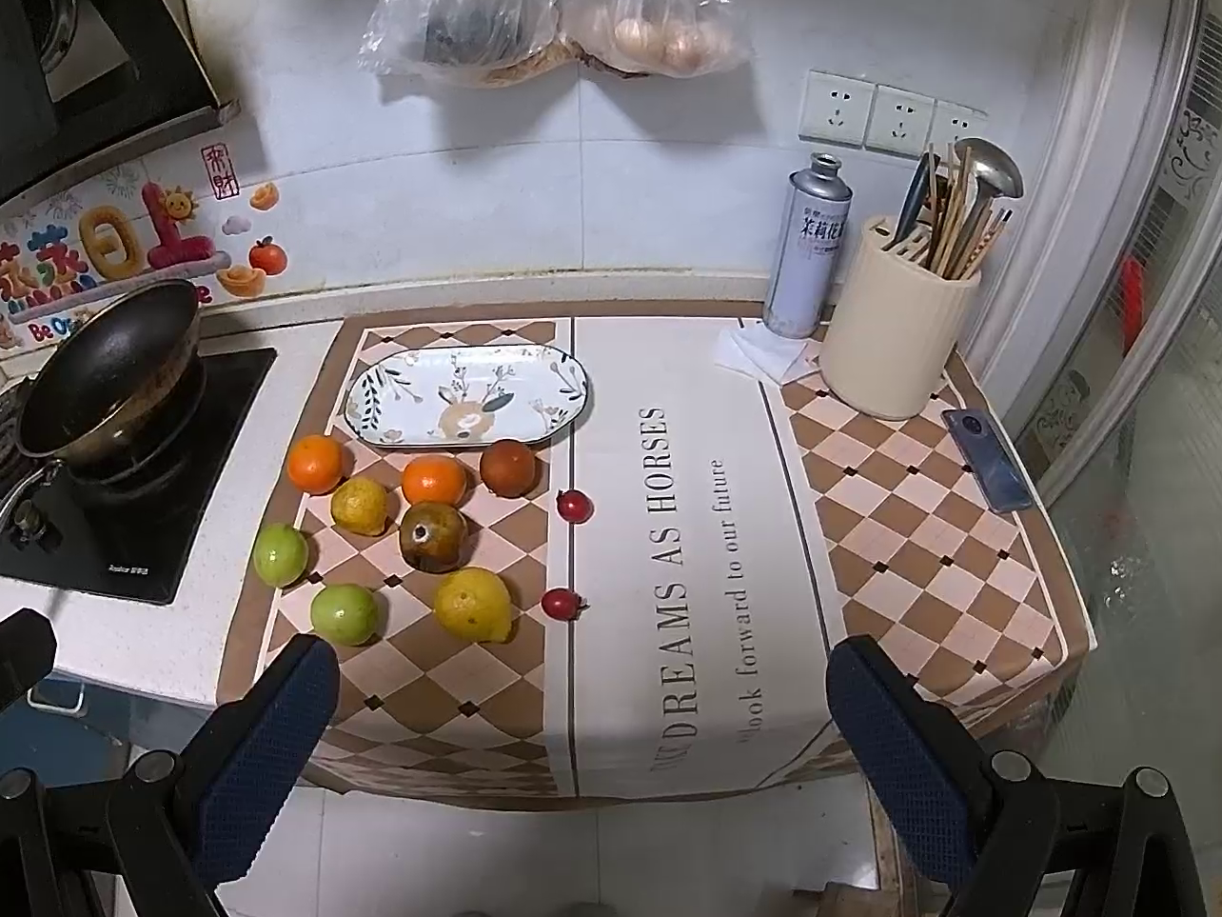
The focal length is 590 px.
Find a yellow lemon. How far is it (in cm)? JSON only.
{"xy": [472, 604], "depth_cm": 44.9}
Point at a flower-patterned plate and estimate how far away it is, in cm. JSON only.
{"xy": [430, 397], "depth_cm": 66.4}
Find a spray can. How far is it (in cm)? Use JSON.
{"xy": [811, 238], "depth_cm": 61.6}
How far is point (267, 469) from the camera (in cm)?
61.2
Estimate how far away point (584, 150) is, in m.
0.623
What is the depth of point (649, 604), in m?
0.506
